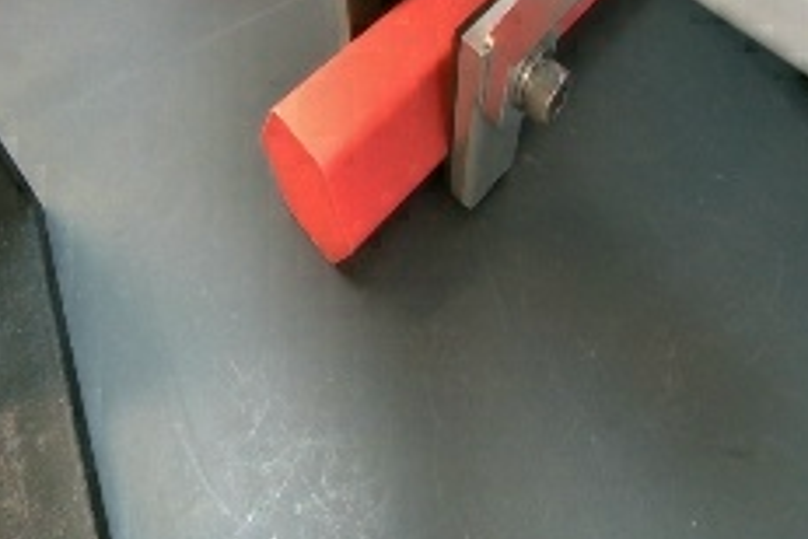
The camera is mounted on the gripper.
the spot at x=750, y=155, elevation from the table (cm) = 0.0
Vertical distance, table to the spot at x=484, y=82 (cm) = 3.3
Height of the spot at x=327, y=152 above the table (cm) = 2.6
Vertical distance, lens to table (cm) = 11.6
